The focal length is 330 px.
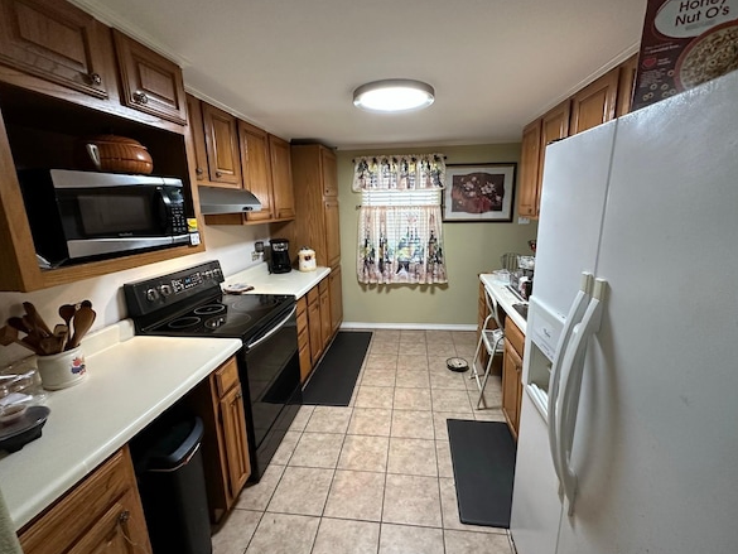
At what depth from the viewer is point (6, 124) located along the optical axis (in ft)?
4.13

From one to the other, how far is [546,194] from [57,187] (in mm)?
1629

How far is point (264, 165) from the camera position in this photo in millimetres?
2676

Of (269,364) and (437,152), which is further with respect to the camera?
(437,152)

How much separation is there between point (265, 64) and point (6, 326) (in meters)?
1.44

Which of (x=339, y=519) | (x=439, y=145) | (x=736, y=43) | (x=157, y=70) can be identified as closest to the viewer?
(x=736, y=43)

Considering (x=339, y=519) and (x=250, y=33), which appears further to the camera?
(x=339, y=519)

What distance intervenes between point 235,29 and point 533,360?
1.69 m

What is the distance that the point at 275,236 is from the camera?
3448 millimetres

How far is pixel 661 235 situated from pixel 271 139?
2.83 meters

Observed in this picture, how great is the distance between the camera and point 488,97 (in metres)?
2.03

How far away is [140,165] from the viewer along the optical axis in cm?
140

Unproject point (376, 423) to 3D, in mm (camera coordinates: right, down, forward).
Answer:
(59, 1054, 2354)

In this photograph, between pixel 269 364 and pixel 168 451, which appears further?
pixel 269 364

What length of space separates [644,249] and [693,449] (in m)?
0.36

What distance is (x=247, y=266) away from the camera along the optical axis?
306 cm

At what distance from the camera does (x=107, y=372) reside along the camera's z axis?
1362mm

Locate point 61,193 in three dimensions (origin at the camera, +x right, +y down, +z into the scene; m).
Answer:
(-1.01, -0.28, 1.09)

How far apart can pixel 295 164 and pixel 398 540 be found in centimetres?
301

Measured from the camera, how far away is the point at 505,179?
3.52 m

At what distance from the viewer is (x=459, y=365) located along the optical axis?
3082mm

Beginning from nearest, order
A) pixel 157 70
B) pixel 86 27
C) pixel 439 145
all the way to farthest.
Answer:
pixel 86 27
pixel 157 70
pixel 439 145

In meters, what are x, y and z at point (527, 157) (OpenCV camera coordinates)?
(1.35, -1.02, 2.72)
